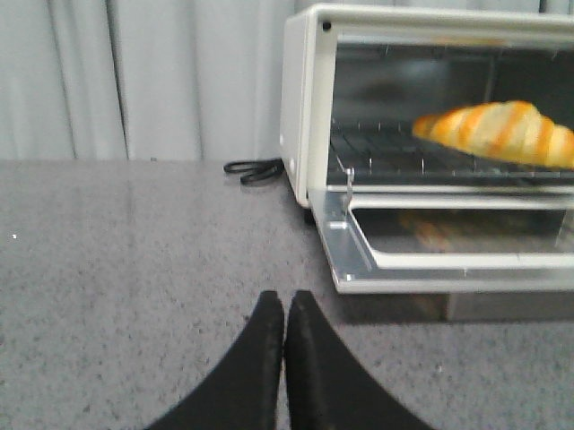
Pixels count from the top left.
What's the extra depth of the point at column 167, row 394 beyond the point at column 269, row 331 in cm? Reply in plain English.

Measured from the camera, the point at column 167, row 394 sits behind the point at column 269, row 331 by 13.8 centimeters.

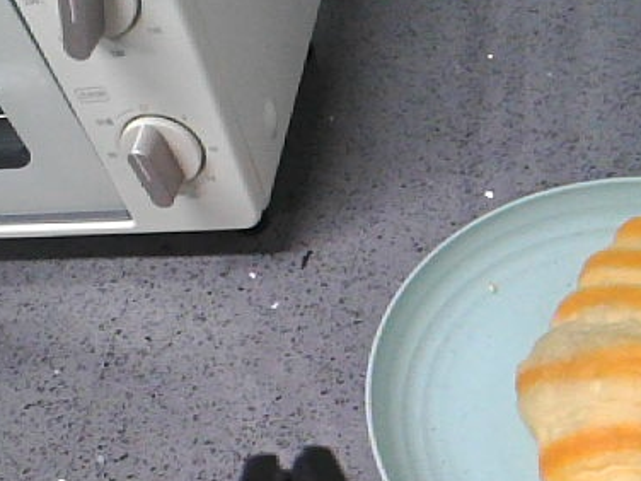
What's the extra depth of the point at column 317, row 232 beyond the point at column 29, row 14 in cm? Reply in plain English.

Measured from the camera, the point at column 317, row 232 sits behind the point at column 29, row 14 by 10.5 centimeters.

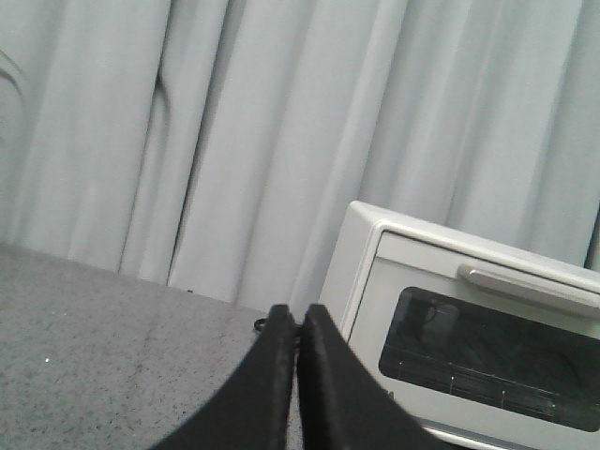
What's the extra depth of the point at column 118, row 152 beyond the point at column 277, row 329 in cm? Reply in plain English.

Measured from the camera, the point at column 118, row 152 sits behind the point at column 277, row 329 by 58.6 centimeters.

